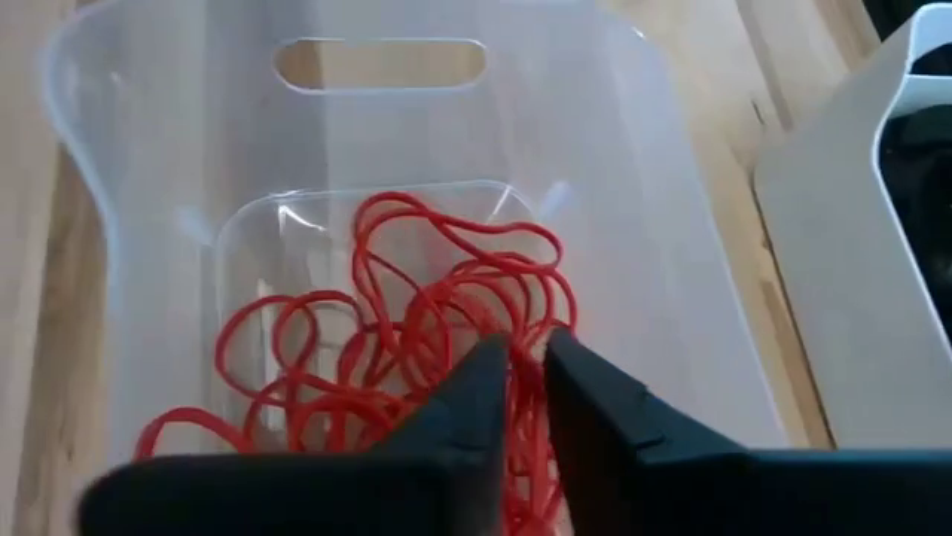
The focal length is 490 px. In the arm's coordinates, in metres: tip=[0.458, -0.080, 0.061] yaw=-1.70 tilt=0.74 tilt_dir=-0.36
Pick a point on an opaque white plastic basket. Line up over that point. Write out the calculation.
Opaque white plastic basket: pixel (232, 163)
Going straight down, the gripper lands at: (476, 387)
Gap right in the image ≈ -0.092 m
Gap up in the image ≈ 0.077 m
Image right, in the arm's axes = (cos(yaw), sin(yaw)) = (cos(-1.70), sin(-1.70)) = (-0.129, -0.992)
Image up, in the arm's axes = (-sin(yaw), cos(yaw)) = (0.992, -0.129)
Move = gap right × image right + gap up × image up = -0.092 × (-0.129, -0.992) + 0.077 × (0.992, -0.129) = (0.088, 0.081) m
Goal = tip + move = (0.458, -0.080) + (0.088, 0.081) = (0.546, 0.001) m
Length of the move = √(0.088² + 0.081²) = 0.120 m
Lined up before the move (within 0.02 m)? 0.120 ≥ 0.02, so no
